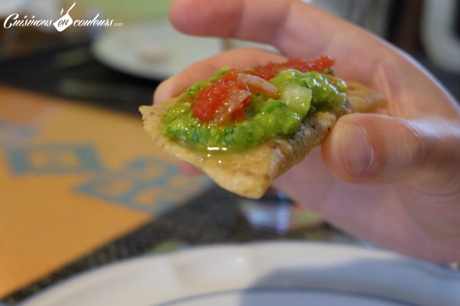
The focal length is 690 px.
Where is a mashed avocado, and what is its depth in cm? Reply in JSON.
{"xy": [256, 112], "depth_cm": 21.0}
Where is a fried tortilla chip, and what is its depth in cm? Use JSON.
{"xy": [266, 154], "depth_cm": 20.1}
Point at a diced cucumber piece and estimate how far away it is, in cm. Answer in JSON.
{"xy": [297, 98], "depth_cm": 21.1}
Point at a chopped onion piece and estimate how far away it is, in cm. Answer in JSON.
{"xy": [258, 83], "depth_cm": 21.4}
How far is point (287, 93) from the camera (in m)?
0.211
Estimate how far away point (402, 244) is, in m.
0.296
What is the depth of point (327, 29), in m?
0.283
